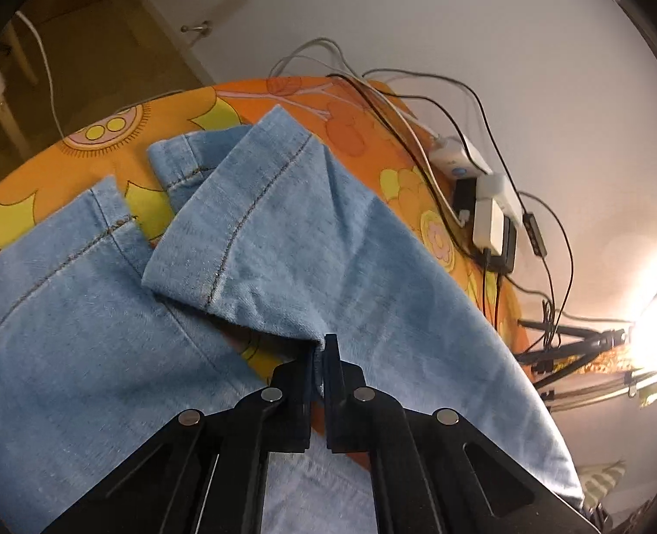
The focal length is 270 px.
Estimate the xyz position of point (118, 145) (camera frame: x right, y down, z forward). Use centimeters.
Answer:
(-10.7, -6.4, 9.4)

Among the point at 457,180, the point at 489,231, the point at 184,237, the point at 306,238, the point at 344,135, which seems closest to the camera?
the point at 184,237

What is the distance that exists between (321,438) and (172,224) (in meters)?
0.12

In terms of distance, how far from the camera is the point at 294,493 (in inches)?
3.58

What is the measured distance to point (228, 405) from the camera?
93 mm

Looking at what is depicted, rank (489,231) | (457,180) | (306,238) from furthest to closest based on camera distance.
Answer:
(457,180) → (489,231) → (306,238)

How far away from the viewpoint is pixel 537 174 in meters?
0.26

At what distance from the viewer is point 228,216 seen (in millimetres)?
109

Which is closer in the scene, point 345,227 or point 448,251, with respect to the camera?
point 345,227

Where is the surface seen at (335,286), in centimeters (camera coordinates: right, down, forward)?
(0.3, 1.0, 13.8)

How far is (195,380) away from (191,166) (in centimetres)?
9.8

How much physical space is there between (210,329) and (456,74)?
0.38 m

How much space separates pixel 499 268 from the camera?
0.849ft

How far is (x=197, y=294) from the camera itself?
9.4cm

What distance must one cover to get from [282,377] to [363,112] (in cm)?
24.1

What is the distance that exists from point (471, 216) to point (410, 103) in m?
0.19

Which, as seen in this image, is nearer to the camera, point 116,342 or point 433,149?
point 116,342

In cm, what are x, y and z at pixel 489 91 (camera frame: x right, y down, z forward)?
(20.7, -22.4, 23.7)

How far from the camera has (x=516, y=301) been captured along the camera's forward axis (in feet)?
1.16

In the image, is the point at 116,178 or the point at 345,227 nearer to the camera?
the point at 116,178

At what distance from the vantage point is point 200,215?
10.2cm

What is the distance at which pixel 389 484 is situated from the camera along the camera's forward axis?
0.04 meters

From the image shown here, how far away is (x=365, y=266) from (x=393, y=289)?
0.075 feet
